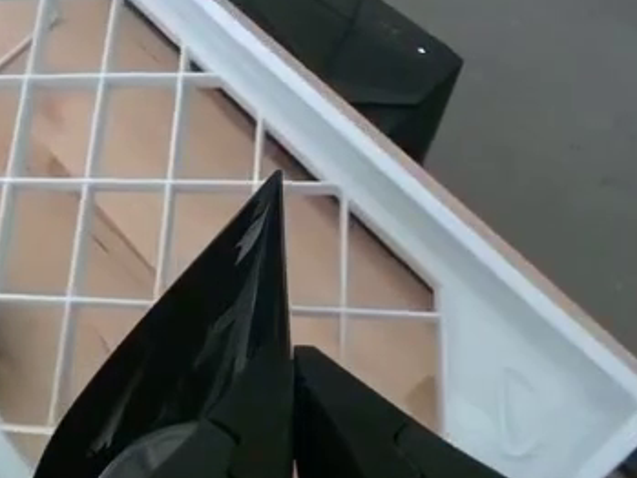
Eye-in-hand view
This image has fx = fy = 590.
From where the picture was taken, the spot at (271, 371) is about 9.1 centimetres away.
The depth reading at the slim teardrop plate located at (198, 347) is 11.6 centimetres.
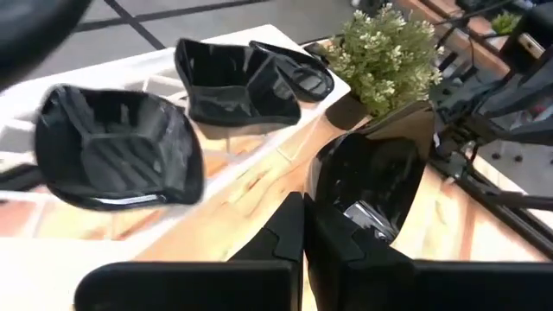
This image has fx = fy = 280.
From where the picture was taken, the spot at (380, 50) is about 41.6 centimetres away.
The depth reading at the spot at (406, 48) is 41.9 centimetres.
